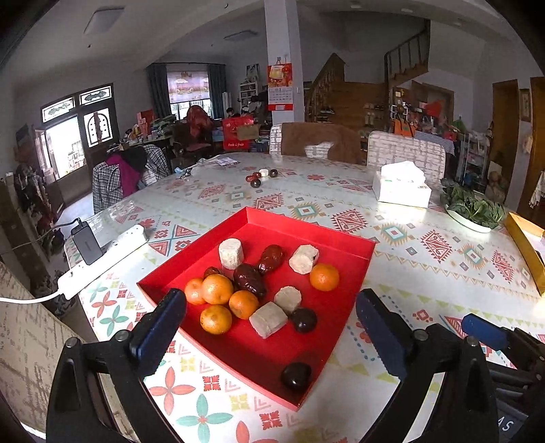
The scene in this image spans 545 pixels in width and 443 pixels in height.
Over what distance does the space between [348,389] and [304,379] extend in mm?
50

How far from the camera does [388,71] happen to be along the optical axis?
2.66m

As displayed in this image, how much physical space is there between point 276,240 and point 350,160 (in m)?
0.77

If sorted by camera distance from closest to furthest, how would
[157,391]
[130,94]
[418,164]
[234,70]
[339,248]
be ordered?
[157,391] < [339,248] < [418,164] < [130,94] < [234,70]

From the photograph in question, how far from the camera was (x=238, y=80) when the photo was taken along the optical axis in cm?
557.2

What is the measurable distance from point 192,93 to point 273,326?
6850 millimetres

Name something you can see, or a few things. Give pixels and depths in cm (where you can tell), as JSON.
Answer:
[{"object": "yellow box", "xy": [526, 245]}, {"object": "tissue box", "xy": [402, 187], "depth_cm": 40.7}, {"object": "red tray", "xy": [341, 235], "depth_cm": 29.4}, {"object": "power strip", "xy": [102, 262], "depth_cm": 28.3}]

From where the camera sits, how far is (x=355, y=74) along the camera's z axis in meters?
3.41

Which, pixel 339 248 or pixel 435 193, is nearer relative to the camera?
pixel 339 248

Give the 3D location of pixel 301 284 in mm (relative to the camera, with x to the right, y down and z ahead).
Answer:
(38, 69, 259)

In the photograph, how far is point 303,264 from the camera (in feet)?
0.87

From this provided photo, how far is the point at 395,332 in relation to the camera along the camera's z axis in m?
0.07

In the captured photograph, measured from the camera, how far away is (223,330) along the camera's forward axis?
0.19m

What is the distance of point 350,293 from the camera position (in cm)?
23.8

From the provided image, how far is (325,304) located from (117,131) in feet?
18.09

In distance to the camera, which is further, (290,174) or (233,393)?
(290,174)

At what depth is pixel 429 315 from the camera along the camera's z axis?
0.19 meters

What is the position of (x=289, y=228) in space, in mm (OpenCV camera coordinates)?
(29, -2, 344)
